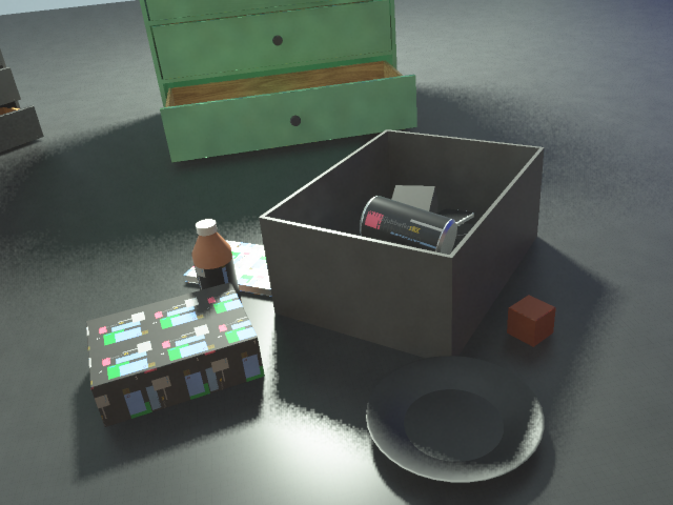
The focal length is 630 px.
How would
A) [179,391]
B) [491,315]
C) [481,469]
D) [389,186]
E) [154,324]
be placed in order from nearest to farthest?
[481,469] → [179,391] → [154,324] → [491,315] → [389,186]

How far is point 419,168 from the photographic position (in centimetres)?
120.3

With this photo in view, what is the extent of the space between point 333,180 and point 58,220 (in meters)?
0.684

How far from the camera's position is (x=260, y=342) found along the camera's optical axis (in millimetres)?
941

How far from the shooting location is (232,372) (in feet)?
2.788

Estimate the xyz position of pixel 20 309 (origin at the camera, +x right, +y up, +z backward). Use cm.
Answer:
(-53.6, -9.7, -108.0)

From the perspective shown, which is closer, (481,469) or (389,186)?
(481,469)

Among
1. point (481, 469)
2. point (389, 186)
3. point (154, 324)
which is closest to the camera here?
point (481, 469)

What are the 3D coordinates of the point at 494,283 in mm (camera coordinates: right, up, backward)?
(242, -47, -961)

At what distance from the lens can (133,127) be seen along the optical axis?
76.38 inches

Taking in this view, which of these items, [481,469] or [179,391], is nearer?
[481,469]

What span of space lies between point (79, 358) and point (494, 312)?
62.6 centimetres

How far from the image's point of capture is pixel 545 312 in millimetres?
865

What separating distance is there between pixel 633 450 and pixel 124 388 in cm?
60.9

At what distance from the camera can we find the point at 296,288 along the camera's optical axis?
95.0 centimetres

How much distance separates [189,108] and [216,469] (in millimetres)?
1036

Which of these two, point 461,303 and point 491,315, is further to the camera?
point 491,315

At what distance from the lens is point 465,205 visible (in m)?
1.187

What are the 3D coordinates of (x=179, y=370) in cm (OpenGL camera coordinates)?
(-20.2, -15.2, -81.7)

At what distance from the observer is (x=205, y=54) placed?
1726 mm

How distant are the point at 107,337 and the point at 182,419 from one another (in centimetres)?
16.2

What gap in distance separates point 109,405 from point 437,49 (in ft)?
6.860

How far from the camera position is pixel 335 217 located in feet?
3.602
